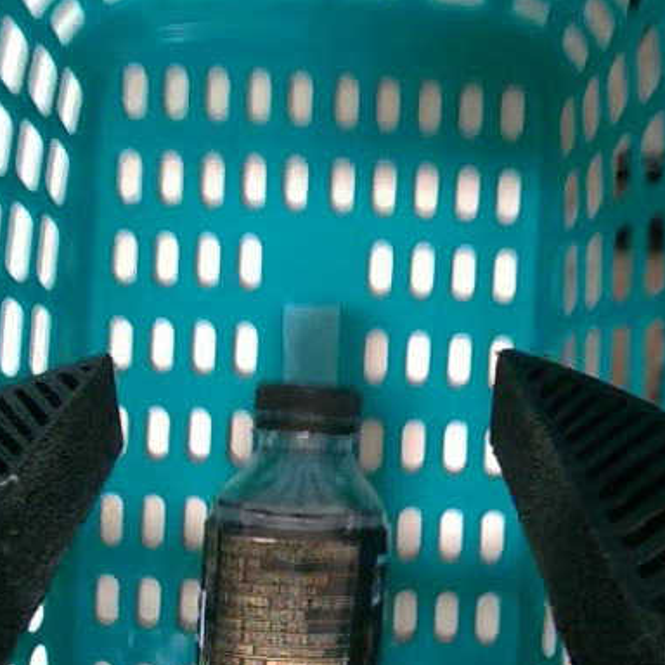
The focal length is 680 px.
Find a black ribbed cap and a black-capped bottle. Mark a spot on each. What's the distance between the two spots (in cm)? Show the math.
Black ribbed cap: pixel (317, 409), depth ~ 24.8 cm
Black-capped bottle: pixel (298, 527), depth ~ 22.8 cm
Offset across the image ~ 3.9 cm
Depth offset = 24.8 - 22.8 = 2.0 cm
Distance = sqrt(offset across the image**2 + depth offset**2) = sqrt(3.9**2 + 2.0**2) = 4.4 cm
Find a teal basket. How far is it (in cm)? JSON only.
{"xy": [620, 172], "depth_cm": 23.6}
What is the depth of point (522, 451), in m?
0.118
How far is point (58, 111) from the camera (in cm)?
27.2
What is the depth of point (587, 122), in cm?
26.0
